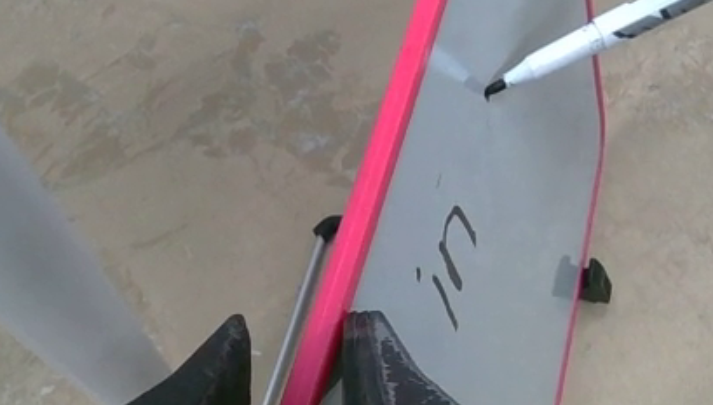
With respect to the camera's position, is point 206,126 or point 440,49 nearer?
point 440,49

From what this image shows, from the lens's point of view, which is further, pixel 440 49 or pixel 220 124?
pixel 220 124

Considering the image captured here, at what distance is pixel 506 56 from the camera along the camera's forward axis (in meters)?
0.225

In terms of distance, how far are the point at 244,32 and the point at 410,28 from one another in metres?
0.359

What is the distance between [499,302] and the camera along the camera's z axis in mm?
248

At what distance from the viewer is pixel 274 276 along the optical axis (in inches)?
17.20

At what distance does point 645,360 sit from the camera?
424 mm

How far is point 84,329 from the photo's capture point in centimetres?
16.9

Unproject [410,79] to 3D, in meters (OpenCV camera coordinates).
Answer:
(0.012, -0.027, 0.167)

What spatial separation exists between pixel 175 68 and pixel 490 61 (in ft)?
1.087

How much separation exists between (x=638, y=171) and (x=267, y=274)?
243 millimetres

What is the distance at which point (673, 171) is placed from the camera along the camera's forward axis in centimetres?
47.9

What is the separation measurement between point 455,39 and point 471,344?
3.59 inches

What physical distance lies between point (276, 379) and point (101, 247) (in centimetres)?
13.2

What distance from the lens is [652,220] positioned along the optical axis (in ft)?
1.520

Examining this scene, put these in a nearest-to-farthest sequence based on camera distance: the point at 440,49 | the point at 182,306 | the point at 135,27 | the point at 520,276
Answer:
the point at 440,49, the point at 520,276, the point at 182,306, the point at 135,27

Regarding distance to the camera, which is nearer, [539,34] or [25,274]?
[25,274]

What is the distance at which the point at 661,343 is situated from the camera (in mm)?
429

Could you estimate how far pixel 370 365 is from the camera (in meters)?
0.117

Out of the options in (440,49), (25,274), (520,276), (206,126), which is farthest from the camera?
(206,126)

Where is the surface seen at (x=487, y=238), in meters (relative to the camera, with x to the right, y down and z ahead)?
(0.040, 0.011, 0.230)

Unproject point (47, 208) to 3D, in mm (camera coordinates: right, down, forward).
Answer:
(-59, 1, 141)

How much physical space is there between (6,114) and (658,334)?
42.3cm
